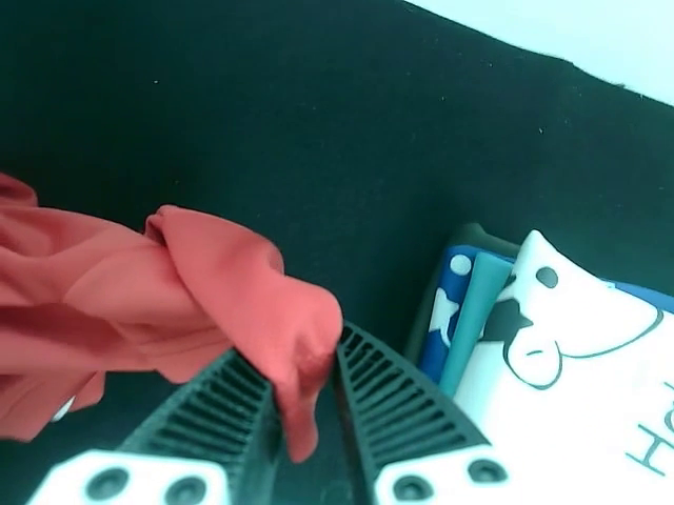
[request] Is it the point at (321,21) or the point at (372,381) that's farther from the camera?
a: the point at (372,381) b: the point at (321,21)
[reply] b
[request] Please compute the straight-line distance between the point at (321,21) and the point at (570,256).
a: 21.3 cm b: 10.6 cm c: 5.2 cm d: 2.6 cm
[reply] a
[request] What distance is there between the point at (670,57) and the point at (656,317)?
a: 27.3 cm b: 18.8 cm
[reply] b
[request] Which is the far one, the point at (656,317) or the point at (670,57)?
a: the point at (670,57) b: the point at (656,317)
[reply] a
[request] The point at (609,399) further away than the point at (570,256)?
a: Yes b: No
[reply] b
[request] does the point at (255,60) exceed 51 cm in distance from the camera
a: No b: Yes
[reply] a
